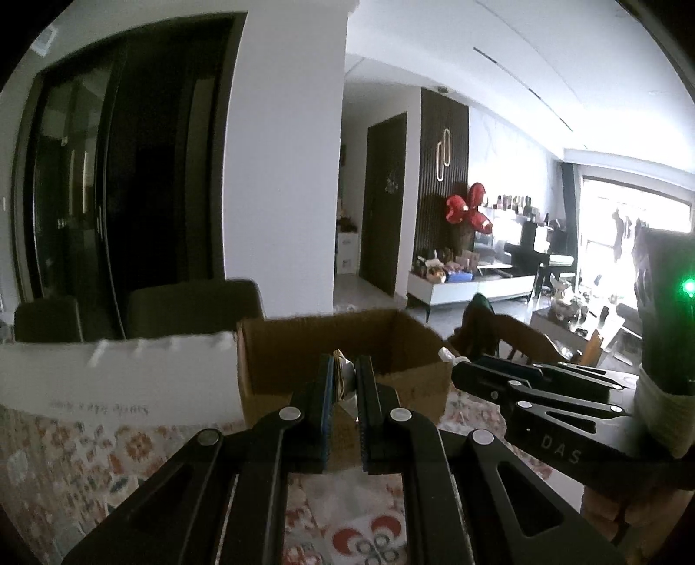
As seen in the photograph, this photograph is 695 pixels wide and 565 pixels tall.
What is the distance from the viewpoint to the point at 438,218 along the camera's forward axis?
2.536m

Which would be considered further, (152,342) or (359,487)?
(152,342)

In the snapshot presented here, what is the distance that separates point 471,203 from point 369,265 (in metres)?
1.539

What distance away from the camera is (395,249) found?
9.552 feet

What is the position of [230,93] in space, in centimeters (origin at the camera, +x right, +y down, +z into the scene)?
(-55.9, -98.8, 93.8)

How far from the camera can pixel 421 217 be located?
2478mm

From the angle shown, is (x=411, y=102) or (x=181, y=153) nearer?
(x=181, y=153)

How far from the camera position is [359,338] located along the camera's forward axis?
0.387 meters

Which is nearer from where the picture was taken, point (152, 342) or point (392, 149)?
point (152, 342)

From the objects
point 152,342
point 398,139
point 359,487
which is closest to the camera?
point 359,487

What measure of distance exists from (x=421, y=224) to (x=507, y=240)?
1.433m

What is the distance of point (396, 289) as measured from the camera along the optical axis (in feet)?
9.620

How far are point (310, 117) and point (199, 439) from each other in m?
1.449

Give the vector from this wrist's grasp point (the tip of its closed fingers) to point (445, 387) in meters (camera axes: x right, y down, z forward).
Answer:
(0.116, 0.069, 0.146)

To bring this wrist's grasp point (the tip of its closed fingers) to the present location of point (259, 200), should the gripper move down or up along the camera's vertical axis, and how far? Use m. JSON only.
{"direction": "up", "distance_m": 0.501}

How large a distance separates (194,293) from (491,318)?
771mm

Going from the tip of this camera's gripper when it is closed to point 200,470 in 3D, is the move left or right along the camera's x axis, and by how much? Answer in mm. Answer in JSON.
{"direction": "left", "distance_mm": 37}

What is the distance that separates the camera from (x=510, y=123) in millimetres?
2354

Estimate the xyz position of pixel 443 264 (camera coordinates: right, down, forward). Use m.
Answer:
(0.927, -0.287, 2.377)

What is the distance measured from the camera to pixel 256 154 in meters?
1.118

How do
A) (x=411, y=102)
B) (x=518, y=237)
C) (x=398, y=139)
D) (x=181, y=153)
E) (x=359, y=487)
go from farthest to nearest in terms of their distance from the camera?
1. (x=518, y=237)
2. (x=398, y=139)
3. (x=411, y=102)
4. (x=181, y=153)
5. (x=359, y=487)

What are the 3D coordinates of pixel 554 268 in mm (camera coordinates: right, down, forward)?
(2936, -374, 2883)

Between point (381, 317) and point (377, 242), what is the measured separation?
2986mm

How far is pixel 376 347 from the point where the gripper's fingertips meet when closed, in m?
0.282

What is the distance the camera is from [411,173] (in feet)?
7.970

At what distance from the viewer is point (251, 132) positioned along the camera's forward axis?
3.496 feet

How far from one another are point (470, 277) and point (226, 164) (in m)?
2.304
